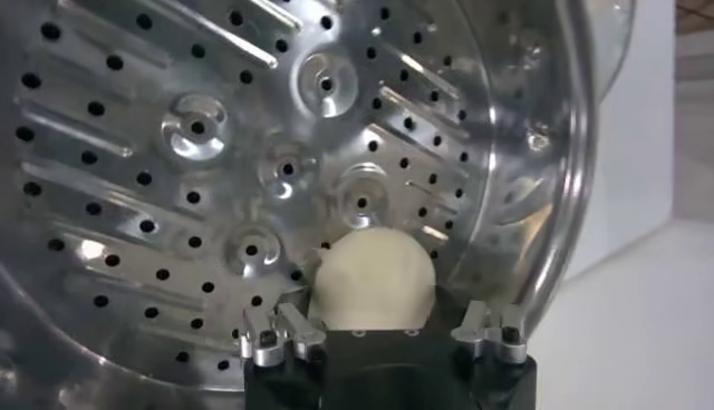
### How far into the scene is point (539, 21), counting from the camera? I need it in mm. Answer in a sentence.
The depth is 183 millimetres.

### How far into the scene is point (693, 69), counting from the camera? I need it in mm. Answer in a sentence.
The depth is 1002 millimetres.

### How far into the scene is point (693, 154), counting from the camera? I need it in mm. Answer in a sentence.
The depth is 761 millimetres.

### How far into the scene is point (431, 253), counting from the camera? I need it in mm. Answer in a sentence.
The depth is 262 millimetres.

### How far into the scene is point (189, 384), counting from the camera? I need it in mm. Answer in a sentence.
The depth is 219 millimetres.

